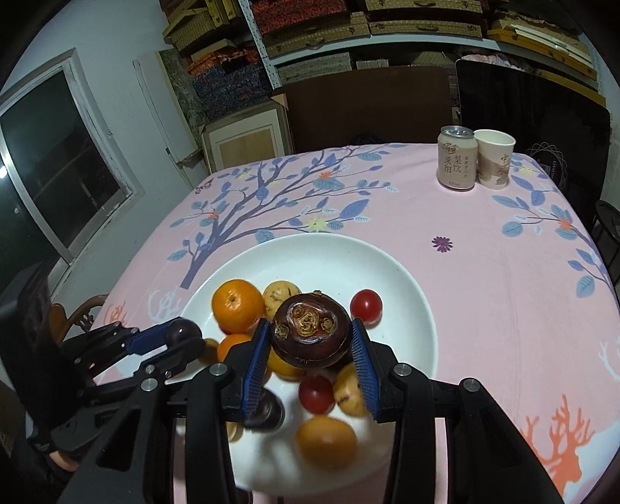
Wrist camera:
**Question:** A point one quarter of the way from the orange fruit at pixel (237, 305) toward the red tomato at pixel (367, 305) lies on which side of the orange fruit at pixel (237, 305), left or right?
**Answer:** Right.

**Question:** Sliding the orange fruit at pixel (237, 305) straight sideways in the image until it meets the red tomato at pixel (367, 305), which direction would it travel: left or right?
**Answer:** Right.

